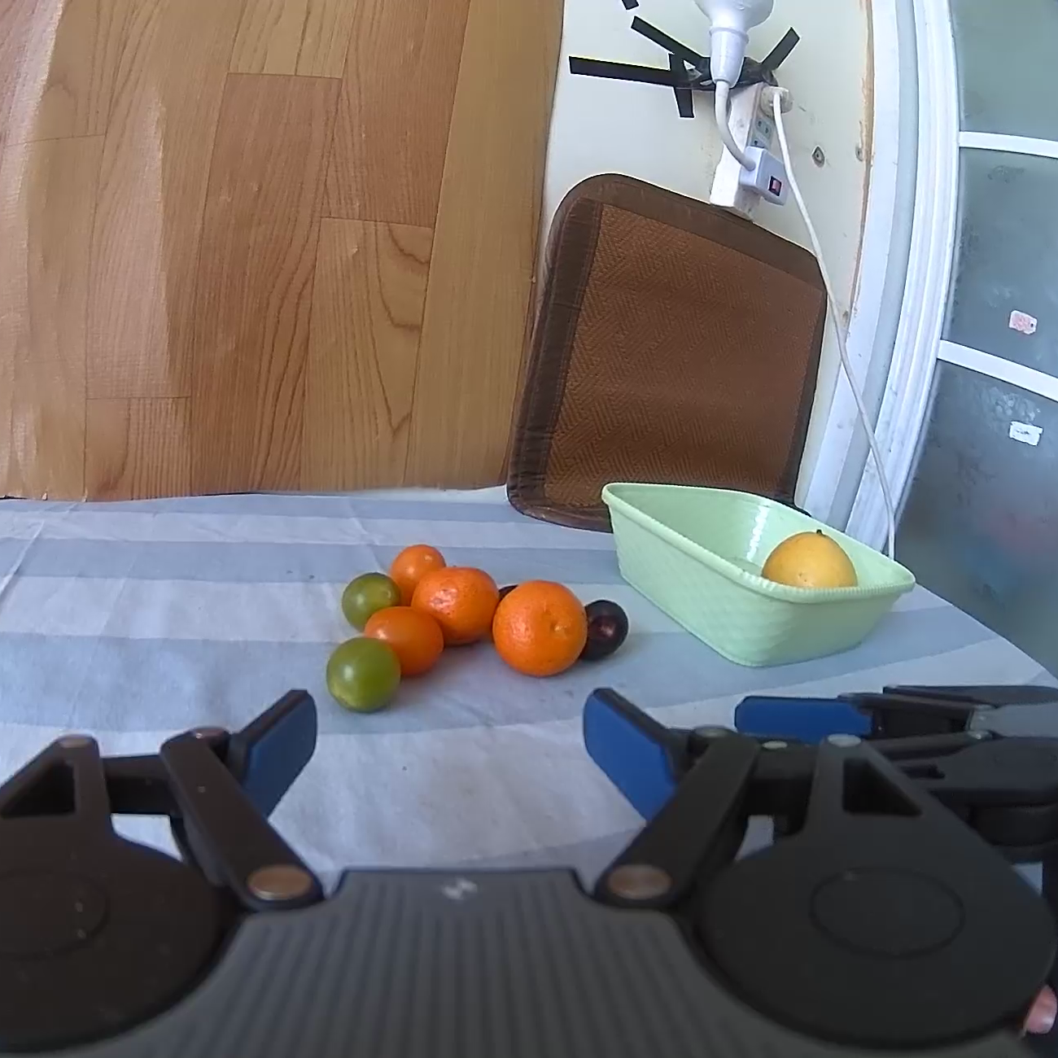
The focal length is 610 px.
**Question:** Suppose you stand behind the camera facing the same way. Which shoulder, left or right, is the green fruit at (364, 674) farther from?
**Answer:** Right.

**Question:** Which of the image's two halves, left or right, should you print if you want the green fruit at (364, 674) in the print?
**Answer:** Left.

